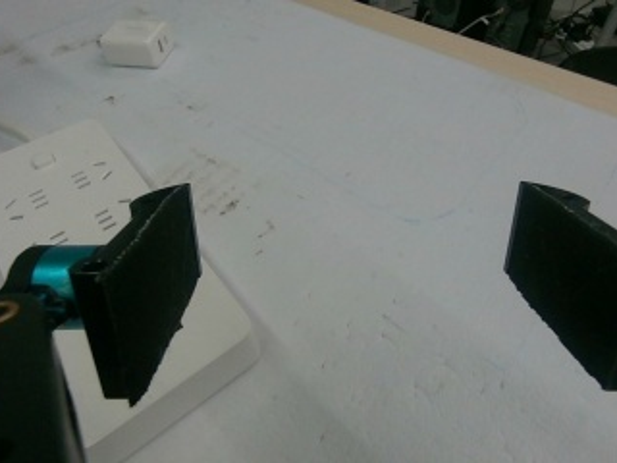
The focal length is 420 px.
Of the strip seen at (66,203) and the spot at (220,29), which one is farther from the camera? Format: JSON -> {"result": "spot at (220,29)"}
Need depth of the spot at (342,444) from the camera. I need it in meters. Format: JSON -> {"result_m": 0.186}
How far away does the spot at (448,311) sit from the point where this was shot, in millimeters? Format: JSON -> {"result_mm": 225}
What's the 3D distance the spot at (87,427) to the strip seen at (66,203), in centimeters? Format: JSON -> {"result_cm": 13.5}
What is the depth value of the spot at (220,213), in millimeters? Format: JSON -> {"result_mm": 278}
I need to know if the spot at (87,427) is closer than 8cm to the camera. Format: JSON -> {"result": false}
